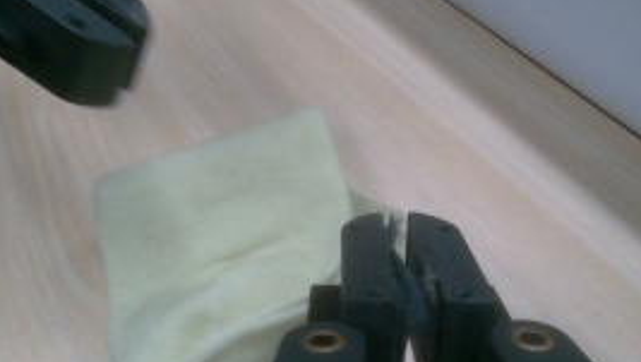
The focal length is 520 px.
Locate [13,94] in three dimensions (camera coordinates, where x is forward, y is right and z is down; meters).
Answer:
(0.257, -0.145, -0.040)

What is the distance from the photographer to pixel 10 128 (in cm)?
24.2

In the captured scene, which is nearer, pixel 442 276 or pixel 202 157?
pixel 442 276

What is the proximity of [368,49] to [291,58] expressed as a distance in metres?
0.04

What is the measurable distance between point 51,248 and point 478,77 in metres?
0.18

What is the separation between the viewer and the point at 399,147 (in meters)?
0.20

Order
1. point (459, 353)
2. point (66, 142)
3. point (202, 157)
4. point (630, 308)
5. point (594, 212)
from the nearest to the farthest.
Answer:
point (459, 353)
point (630, 308)
point (594, 212)
point (202, 157)
point (66, 142)

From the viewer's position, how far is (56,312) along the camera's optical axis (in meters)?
0.18

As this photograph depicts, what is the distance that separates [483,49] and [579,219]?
0.301 ft

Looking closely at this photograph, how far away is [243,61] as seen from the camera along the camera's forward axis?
9.66 inches

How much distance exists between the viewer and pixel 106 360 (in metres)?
0.16

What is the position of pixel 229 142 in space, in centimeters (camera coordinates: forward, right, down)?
(19.2, -3.3, -1.4)

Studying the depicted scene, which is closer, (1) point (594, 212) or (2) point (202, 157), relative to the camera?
(1) point (594, 212)

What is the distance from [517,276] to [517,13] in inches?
4.11

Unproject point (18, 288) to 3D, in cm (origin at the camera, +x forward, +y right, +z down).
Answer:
(18.5, -10.6, 3.8)

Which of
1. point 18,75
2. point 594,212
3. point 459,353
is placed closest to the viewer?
point 459,353

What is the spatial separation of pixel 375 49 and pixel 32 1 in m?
0.15

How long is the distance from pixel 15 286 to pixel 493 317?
177 mm

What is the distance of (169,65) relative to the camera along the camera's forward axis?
0.826 feet

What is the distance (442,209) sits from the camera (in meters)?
0.18

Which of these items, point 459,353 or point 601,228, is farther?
point 601,228

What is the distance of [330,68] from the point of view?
0.23 metres

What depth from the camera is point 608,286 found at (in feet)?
0.49
